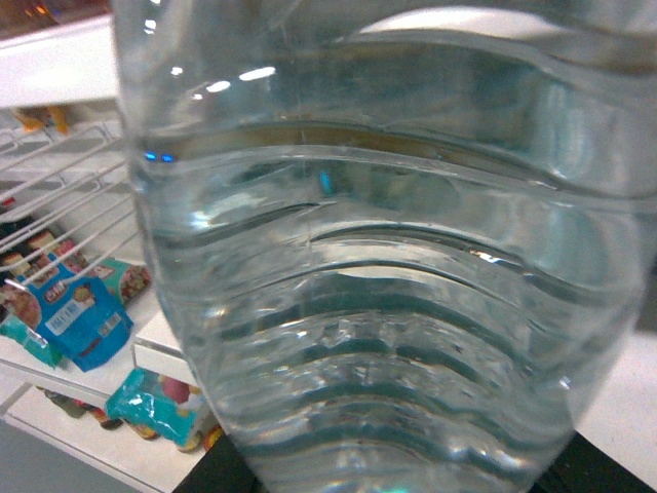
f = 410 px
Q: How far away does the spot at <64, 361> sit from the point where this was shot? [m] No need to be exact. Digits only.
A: 0.80
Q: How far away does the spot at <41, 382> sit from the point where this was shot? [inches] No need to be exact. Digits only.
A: 31
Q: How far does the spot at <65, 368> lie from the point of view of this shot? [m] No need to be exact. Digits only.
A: 0.79
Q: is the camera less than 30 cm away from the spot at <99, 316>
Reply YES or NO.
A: NO.
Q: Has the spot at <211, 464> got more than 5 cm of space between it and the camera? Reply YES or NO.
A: YES.
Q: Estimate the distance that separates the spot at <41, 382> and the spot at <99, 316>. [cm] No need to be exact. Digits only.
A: 19
